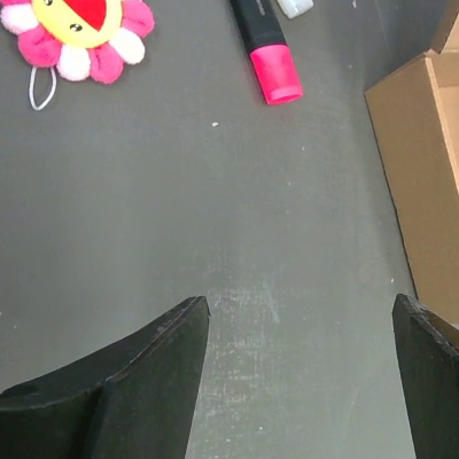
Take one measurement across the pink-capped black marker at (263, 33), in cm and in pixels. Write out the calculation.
True span ≈ 2.5 cm
Edge pixels: (244, 41), (280, 28)
Span in the image = sqrt((280 - 244)^2 + (41 - 28)^2) = 38 px
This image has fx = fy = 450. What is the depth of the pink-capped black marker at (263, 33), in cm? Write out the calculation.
Distance from the camera = focal length * true span / span in the image = 450 * 2.5 / 38 = 29.6 cm
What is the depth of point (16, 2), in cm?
20.9
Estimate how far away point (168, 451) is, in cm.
10.8
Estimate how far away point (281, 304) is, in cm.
28.2
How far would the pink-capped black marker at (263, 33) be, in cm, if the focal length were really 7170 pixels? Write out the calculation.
Distance from the camera = focal length * true span / span in the image = 7170 * 2.5 / 38 = 471.7 cm
